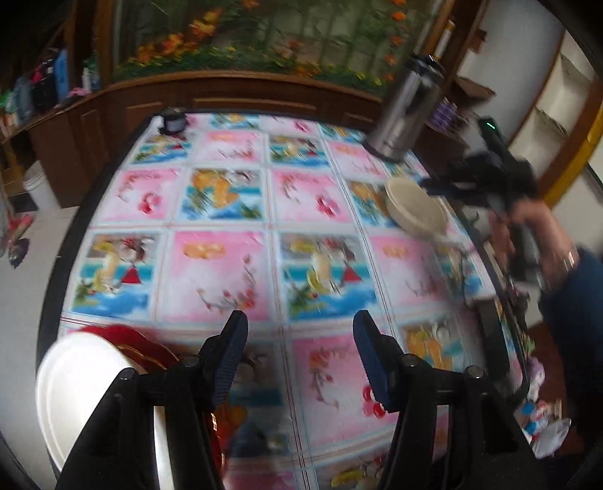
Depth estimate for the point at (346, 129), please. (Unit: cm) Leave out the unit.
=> 61.0
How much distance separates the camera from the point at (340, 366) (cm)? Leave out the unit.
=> 23.9
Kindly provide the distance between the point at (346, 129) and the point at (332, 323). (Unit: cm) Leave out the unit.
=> 57.9
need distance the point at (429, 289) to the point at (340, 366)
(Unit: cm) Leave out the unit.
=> 20.4
